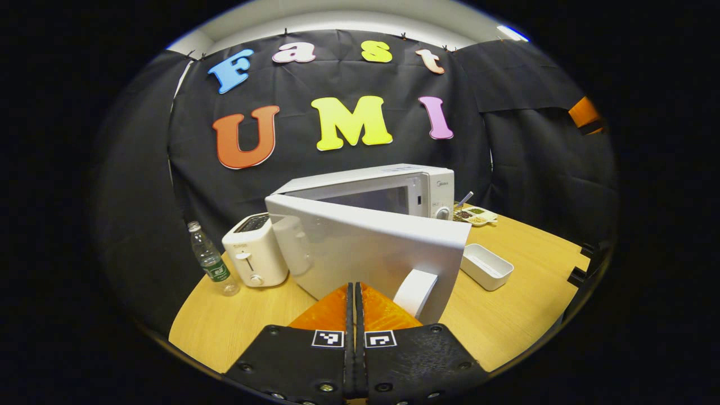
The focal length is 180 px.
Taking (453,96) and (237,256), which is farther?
(453,96)

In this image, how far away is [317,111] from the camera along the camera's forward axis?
655 millimetres

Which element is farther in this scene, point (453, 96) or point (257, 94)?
point (453, 96)

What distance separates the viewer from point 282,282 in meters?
0.362

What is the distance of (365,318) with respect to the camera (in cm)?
8.6

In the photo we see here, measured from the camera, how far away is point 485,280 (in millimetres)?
256

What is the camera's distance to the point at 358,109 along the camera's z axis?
0.701 meters

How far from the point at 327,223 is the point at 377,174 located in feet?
0.705

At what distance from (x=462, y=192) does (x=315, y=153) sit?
817mm

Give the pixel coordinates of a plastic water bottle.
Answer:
[211,260]

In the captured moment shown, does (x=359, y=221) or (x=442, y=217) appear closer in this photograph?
(x=359, y=221)

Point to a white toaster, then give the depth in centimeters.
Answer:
(256, 250), 31.6 centimeters

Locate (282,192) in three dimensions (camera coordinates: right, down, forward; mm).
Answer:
(-141, -26, 315)

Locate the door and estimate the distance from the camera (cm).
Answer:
[365,247], 15.2 cm

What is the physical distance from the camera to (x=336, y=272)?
0.199 meters

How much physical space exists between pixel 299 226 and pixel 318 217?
5.1cm

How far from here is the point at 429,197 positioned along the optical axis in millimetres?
354

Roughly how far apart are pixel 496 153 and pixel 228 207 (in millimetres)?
1394

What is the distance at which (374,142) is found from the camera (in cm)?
75.0

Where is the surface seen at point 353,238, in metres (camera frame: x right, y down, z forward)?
(-0.003, 0.035, 0.158)
